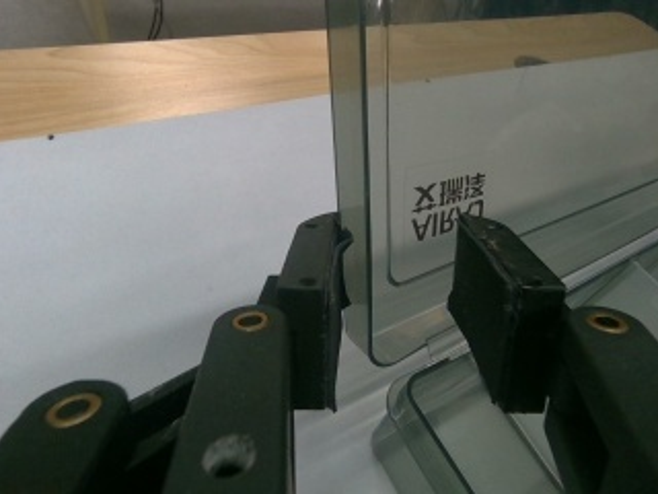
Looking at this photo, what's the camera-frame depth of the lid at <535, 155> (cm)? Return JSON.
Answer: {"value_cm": 12.5}
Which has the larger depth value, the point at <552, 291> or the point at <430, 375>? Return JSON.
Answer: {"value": "point at <430, 375>"}
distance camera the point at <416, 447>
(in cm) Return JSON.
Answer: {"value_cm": 9.8}
